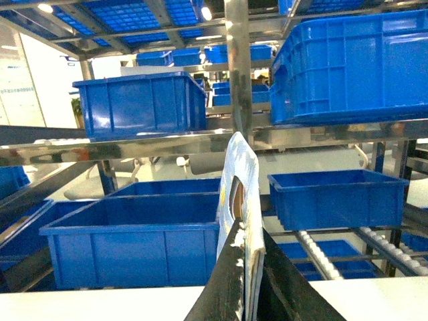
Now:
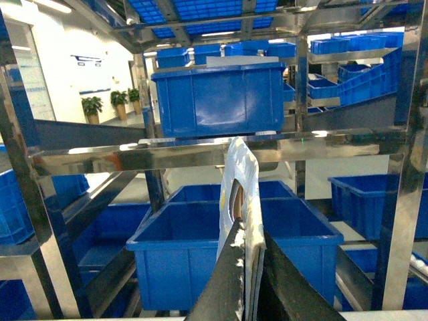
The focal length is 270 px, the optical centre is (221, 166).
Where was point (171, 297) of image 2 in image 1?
[79, 275]
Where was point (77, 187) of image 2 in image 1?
[15, 182]
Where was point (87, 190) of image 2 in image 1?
[26, 185]
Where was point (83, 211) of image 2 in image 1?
[12, 203]
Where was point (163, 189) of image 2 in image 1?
[115, 185]
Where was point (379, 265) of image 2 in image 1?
hidden
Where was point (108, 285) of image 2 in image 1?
[37, 268]
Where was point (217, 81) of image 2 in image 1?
[128, 89]
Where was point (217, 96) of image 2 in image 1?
[130, 102]
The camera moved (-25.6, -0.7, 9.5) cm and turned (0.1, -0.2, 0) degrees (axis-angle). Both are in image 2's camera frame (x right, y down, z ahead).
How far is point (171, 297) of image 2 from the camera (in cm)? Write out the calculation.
Same point in image 1: (79, 275)
Lens distortion: small
With the camera's turn undone = (79, 275) rotated by (-0.1, 0.2, 0) degrees = (80, 275)
Disparity in x = 80 − 171 = -91 px
Pixels from centre = 80 − 221 = -141 px
Depth = (focal length × move right − pixels from centre × move ahead) / disparity = (270 × (-25.6) − (-141) × 9.5) / (-91) = (-6912 − (-1339.5)) / (-91) = -5572.5 / (-91) = 61.2 cm
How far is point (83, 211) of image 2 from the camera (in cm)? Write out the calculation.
Same point in image 1: (12, 203)
Lens distortion: small
With the camera's turn undone = (12, 203) rotated by (-0.1, 0.2, 0) degrees = (13, 203)
Disparity in x = 13 − 83 = -70 px
Pixels from centre = 13 − 221 = -208 px
Depth = (focal length × move right − pixels from centre × move ahead) / disparity = (270 × (-25.6) − (-208) × 9.5) / (-70) = (-6912 − (-1976)) / (-70) = -4936 / (-70) = 70.5 cm
